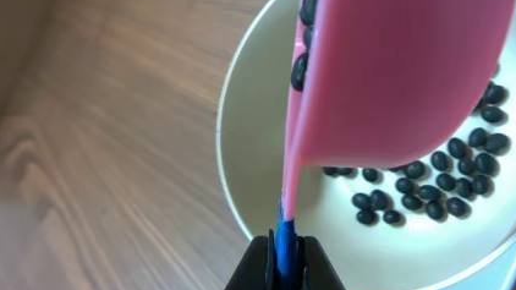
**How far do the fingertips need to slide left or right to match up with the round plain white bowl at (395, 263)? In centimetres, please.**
right: 5.0

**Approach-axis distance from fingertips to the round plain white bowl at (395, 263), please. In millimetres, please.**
66

